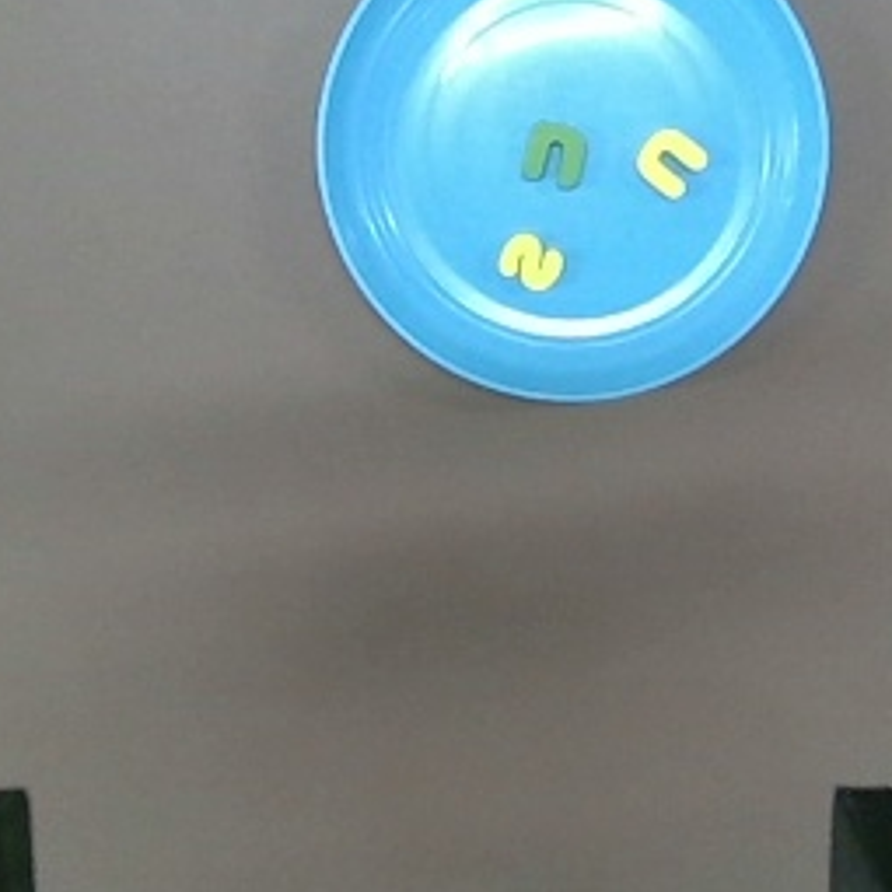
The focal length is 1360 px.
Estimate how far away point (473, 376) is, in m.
0.539
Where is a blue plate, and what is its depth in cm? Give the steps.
Location: (575, 113)
Endpoints: (320, 145), (827, 145)
Size in the image = 827 - 320 = 507 px
Real size ≈ 19.6 cm
Distance from the camera = focal length · real size / size in the image = 1360 · 19.6 / 507 = 52.6 cm
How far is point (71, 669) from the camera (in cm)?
57.8
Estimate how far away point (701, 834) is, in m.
0.594
